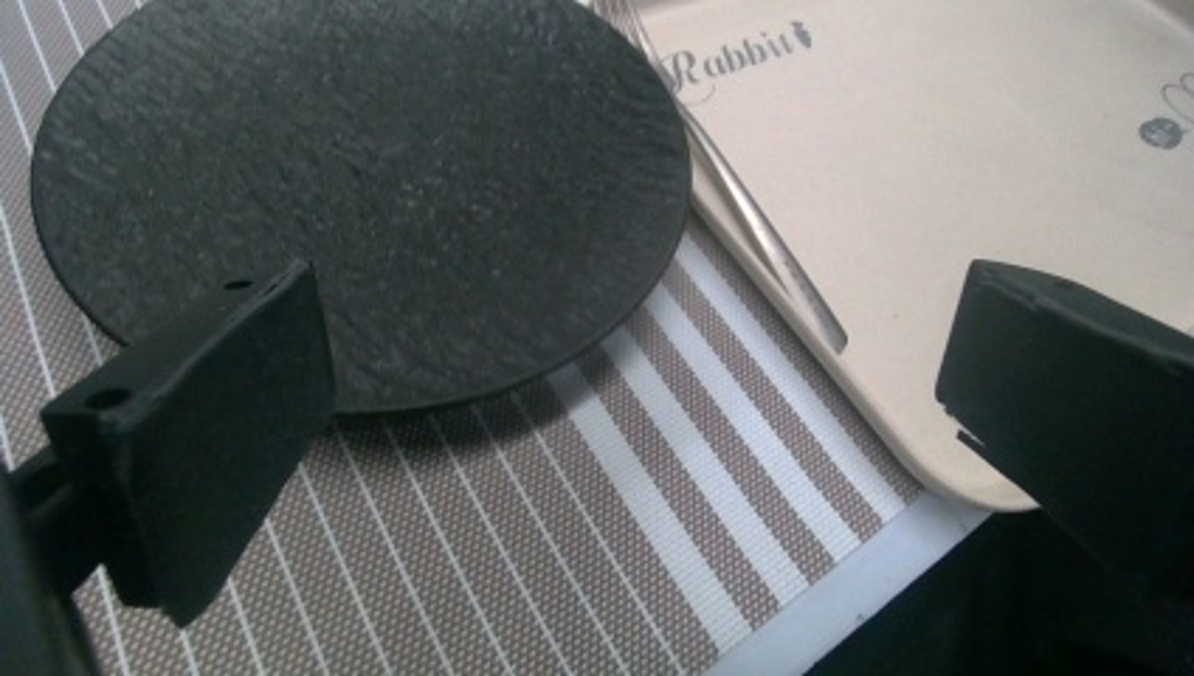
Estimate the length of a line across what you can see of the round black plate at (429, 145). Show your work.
Actual size: about 19.9 cm
Edges: (35, 205), (685, 205)
Size in the image = 685 - 35 = 650 px
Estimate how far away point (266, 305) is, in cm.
7.2
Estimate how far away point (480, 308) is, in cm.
18.9
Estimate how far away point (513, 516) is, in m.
0.17
